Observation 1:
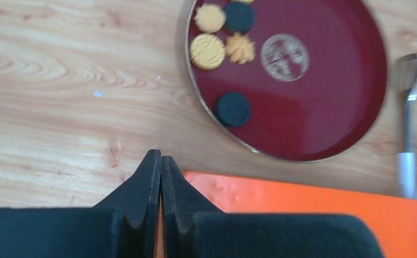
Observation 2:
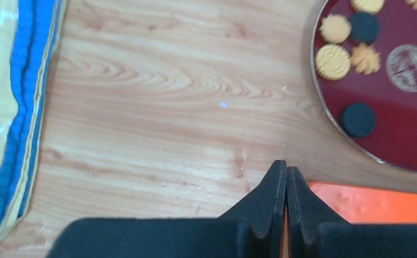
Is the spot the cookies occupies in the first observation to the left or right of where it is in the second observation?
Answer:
Left
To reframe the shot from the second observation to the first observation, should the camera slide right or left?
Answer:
Right
